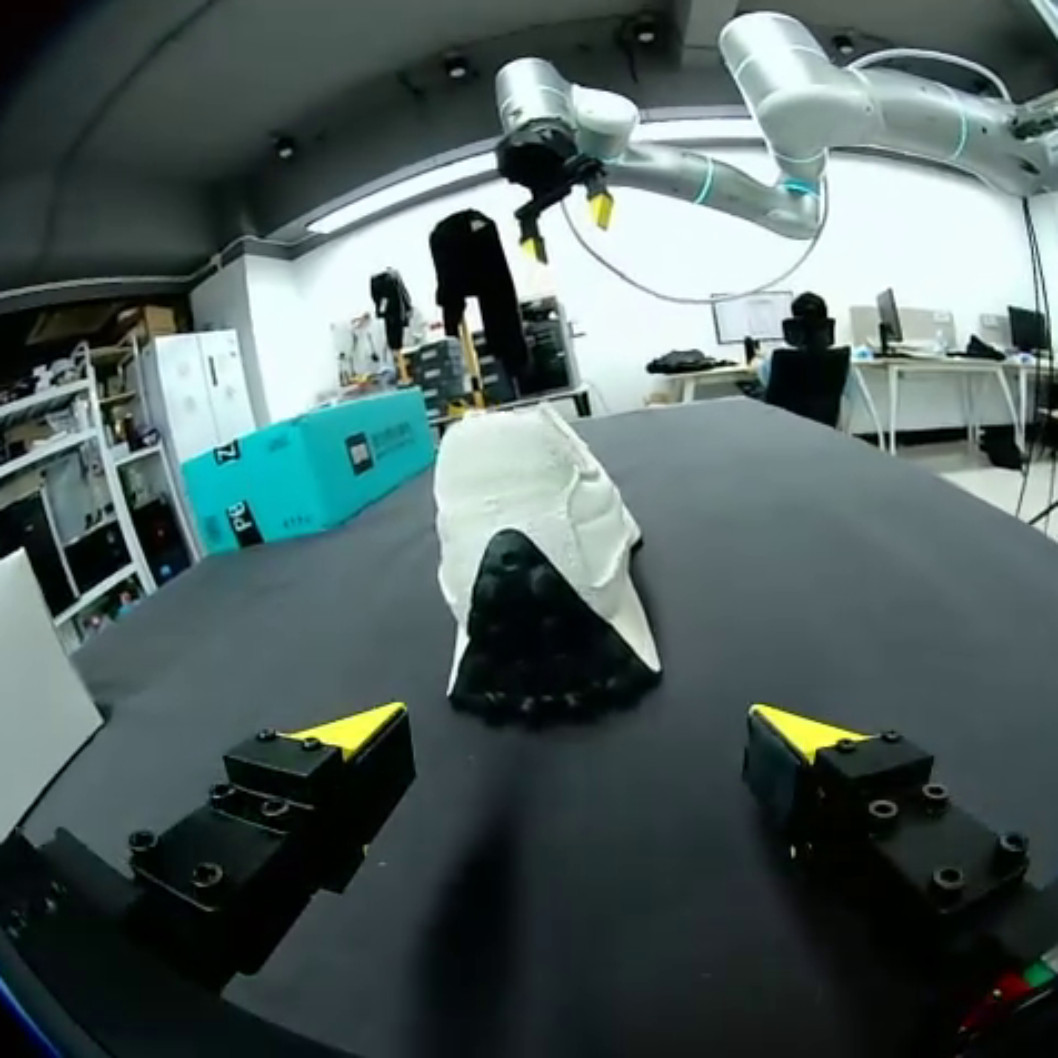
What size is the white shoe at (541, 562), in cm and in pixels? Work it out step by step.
Physical span ≈ 11.5 cm
Endpoints: (524, 409), (558, 712)
Apparent span = √((558 − 524)² + (712 − 409)²) = 305 px
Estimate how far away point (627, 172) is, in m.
0.588
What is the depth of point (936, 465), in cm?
258.2
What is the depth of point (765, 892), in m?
0.093
